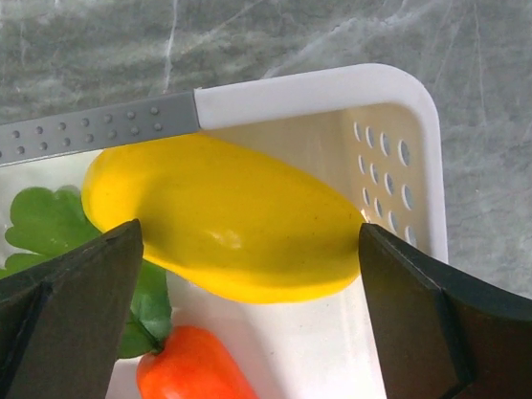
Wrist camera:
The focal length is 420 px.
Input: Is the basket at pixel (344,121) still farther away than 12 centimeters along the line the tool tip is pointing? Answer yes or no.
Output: No.
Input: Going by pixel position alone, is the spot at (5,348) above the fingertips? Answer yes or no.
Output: No.
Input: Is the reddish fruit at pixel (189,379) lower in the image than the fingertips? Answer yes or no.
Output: Yes.
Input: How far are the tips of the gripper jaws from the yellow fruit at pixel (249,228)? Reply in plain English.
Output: The gap between the jaw tips and the yellow fruit at pixel (249,228) is about 1 centimeter.
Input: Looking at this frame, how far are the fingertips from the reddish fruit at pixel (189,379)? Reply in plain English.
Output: From the end effector fingertips to the reddish fruit at pixel (189,379) it is 9 centimeters.
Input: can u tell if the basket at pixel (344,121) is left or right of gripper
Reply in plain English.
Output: From the hand's current position, the basket at pixel (344,121) is to the right.
